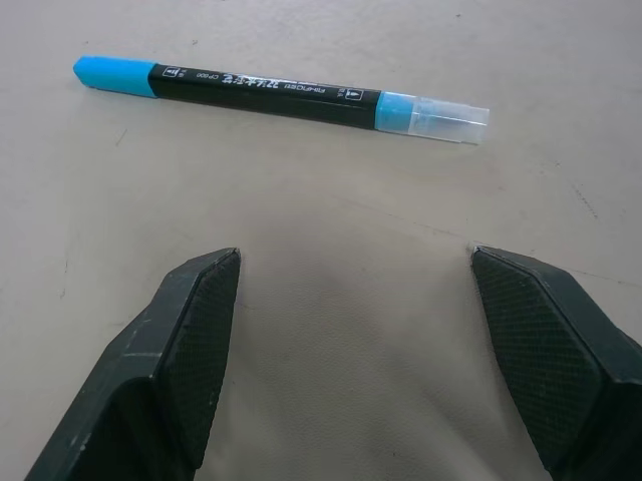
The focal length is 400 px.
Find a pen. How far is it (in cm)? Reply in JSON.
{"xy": [393, 112], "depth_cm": 11.7}
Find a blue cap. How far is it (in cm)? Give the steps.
Position in the image: (123, 75)
Endpoints: (113, 90), (118, 58)
Size in pixels = √((118 - 113)² + (90 - 58)²) = 32 px
True size ≈ 1.1 cm
Distance = focal length · true size / size in pixels = 400 · 1.1 / 32 = 13.8 cm
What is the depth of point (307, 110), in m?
0.126
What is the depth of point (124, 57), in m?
0.155
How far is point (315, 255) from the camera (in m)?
0.107
